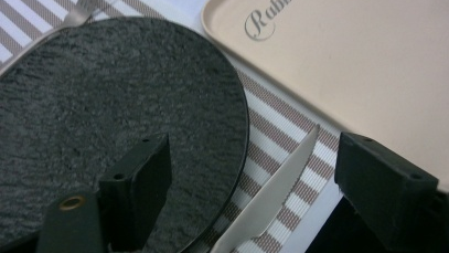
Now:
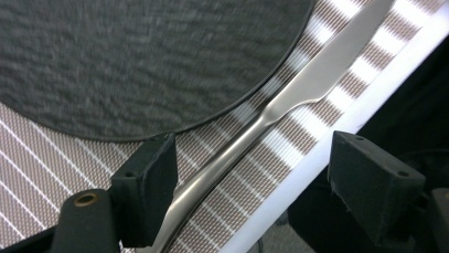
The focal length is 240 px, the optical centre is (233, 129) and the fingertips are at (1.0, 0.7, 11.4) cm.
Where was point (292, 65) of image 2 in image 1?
[237, 204]
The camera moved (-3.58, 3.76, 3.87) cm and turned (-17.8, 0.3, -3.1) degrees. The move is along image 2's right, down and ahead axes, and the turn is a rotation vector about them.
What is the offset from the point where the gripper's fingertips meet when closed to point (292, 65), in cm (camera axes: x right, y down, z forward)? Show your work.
Same point in image 1: (237, 204)
Lens distortion: small
Without the rotation = (237, 204) rotated by (17.8, -0.3, 3.1) degrees = (234, 127)
Shift in y = 127 − 65 = 62 px
Pixels from centre = 127 − 129 = -2 px
Depth = (focal length × move down − pixels from centre × move ahead) ÷ shift = (240 × 3.76 − (-2) × 3.87) ÷ 62 = (902.4 − (-7.74)) ÷ 62 = 910.14 ÷ 62 = 14.7 cm
Right of the camera = (x − centre x) × depth ÷ focal length = (292 − 233) × 14.7 ÷ 240 = 3.6 cm
Down from the camera = (y − centre y) × depth ÷ focal length = (65 − 129) × 14.7 ÷ 240 = -3.9 cm
From the fingertips = (right, down, depth) − fingertips = (3.6, -3.9, 14.7) − (1.0, 0.7, 11.4) = (2.6, -4.6, 3.3) cm
Between the fingers? no
